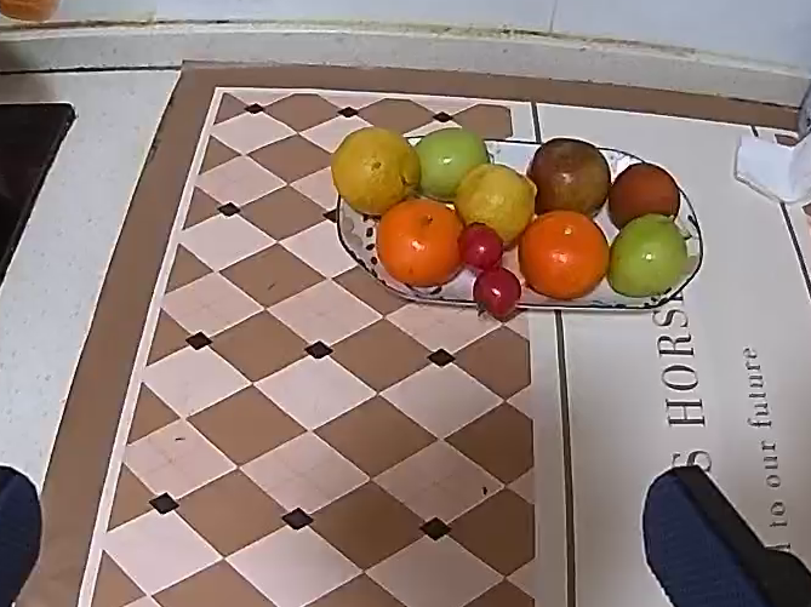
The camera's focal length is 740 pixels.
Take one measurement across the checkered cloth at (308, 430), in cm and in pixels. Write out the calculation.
Actual size: about 26.3 cm
Edges: (128, 420), (532, 444)
Size in pixels = sqrt((532 - 128)^2 + (444 - 420)^2) = 405 px
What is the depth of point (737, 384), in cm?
47.1
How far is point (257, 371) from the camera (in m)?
0.492
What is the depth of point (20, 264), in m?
0.551
